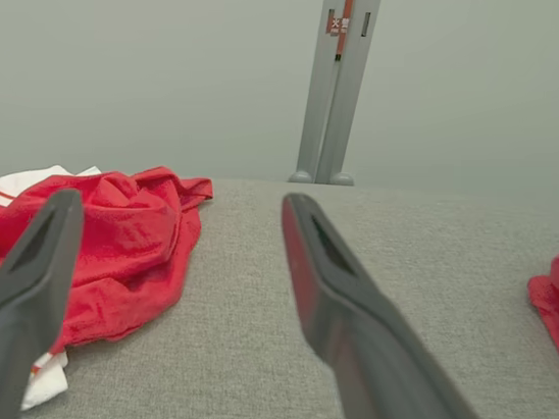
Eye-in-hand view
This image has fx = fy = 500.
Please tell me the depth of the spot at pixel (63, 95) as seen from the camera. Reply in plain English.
71.8 cm.
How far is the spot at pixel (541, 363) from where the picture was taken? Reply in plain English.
I'd say 33.2 cm.
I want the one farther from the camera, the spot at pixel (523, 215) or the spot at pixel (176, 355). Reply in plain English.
the spot at pixel (523, 215)
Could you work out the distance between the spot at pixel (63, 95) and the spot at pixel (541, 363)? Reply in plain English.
Close to 67.1 cm.
